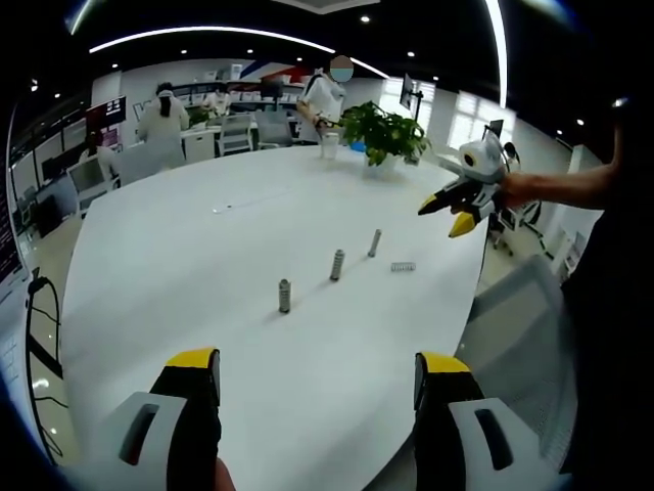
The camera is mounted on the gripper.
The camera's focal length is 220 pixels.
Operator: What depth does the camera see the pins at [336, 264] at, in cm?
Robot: Roughly 33.4cm from the viewpoint.
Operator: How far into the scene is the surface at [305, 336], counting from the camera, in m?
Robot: Depth: 0.267m.
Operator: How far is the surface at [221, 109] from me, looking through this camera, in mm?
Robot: I'd say 3192mm.
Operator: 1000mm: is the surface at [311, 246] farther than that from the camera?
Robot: no
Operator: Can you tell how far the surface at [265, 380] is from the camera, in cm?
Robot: Maybe 21.1cm.
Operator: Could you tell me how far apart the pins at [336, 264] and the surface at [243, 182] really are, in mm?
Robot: 515mm or so.
